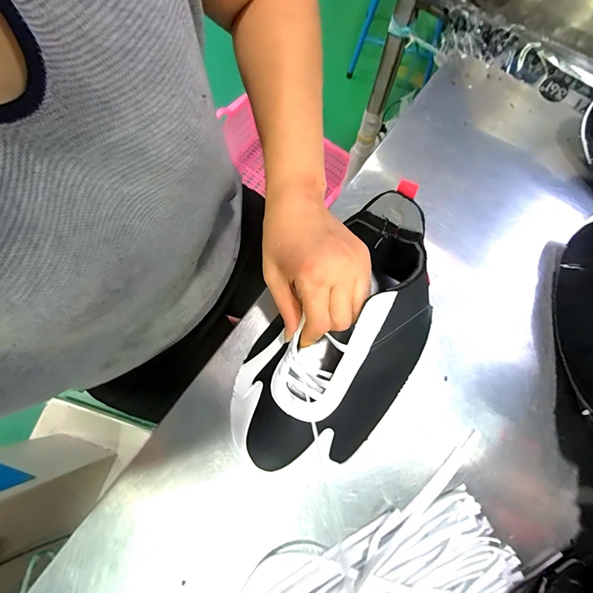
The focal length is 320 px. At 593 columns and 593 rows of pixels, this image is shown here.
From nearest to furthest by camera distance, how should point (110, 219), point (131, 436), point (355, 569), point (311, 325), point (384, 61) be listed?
point (110, 219)
point (311, 325)
point (355, 569)
point (384, 61)
point (131, 436)

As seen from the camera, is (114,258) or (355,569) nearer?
(114,258)

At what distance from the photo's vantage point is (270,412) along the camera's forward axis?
0.268m

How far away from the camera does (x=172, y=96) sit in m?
0.166

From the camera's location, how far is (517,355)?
1.103ft

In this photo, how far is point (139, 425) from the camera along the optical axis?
3.296 feet

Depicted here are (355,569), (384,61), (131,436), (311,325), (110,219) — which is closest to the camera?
(110,219)

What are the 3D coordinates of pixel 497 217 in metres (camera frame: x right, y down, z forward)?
(0.231, -0.091, 0.370)

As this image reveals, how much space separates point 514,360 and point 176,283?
1.151 ft

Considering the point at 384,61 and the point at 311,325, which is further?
the point at 384,61

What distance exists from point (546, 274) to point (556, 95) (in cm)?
25.2

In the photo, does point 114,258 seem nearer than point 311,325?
Yes

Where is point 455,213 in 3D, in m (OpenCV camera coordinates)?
(0.185, -0.097, 0.375)

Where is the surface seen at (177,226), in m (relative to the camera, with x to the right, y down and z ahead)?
(-0.085, -0.050, 0.229)

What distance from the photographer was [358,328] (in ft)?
0.818

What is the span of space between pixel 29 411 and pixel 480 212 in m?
1.261

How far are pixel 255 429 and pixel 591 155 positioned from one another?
47.2 centimetres

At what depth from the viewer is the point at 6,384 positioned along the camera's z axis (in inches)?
8.00

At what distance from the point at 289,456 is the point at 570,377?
283 mm

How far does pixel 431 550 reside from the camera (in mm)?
268

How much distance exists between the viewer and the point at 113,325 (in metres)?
0.257

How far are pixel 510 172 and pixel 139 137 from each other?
0.417 meters

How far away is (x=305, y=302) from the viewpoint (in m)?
0.238
